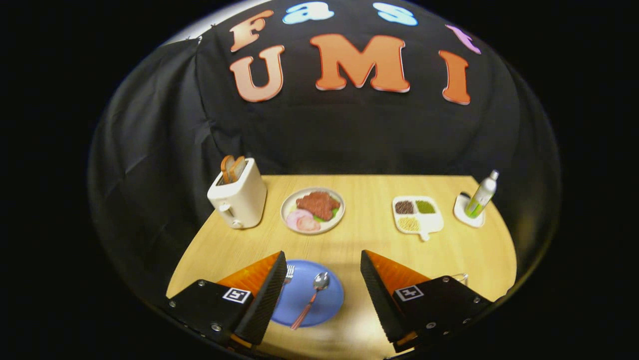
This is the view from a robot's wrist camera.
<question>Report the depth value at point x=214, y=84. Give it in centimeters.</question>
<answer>53.2</answer>
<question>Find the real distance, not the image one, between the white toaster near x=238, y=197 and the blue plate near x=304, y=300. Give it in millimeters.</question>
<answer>326</answer>
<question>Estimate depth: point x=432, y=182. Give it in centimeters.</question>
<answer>56.5</answer>
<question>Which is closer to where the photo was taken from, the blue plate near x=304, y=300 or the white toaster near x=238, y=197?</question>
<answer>blue plate</answer>
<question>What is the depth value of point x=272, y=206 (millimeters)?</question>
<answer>548</answer>
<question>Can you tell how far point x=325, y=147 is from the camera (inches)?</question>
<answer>27.4</answer>
